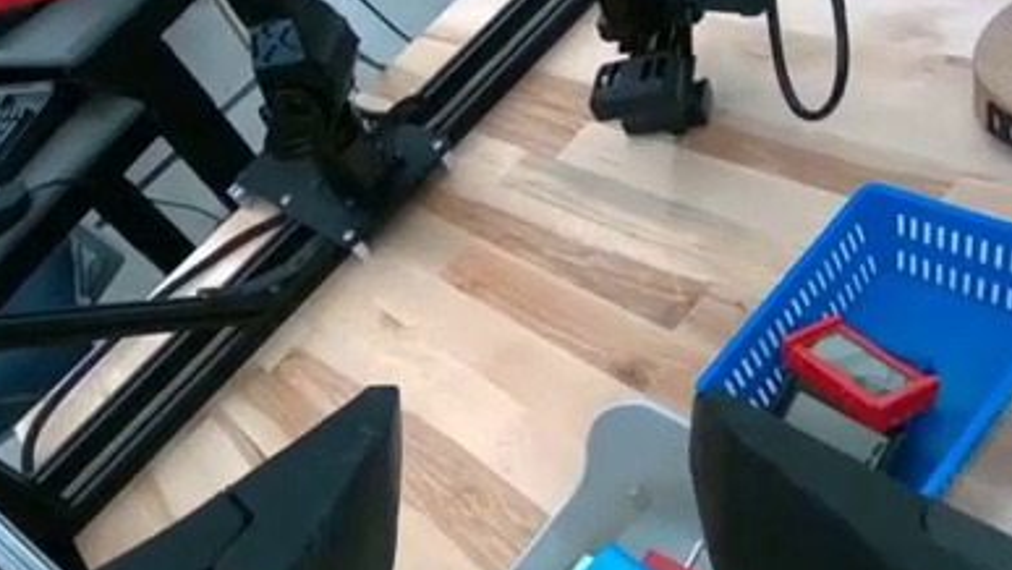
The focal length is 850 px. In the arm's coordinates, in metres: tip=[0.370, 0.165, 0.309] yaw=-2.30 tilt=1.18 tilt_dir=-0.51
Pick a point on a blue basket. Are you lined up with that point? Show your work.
Blue basket: pixel (992, 288)
Going straight down, the gripper lands: below the image
Offset right in the image ≈ 0.125 m
Offset up in the image ≈ 0.227 m
Image right, in the arm's axes = (cos(yaw), sin(yaw)) = (cos(-2.30), sin(-2.30)) = (-0.666, -0.746)
Image up, in the arm's axes = (-sin(yaw), cos(yaw)) = (0.746, -0.666)
Move = offset right × image right + offset up × image up = 0.125 × (-0.666, -0.746) + 0.227 × (0.746, -0.666) = (0.086, -0.244) m
Target = tip + move = (0.370, 0.165) + (0.086, -0.244) = (0.456, -0.079) m
Length of the move = √(0.086² + (-0.244)²) = 0.259 m
Lined up (within 0.02 m)? 0.259 ≥ 0.02, so no
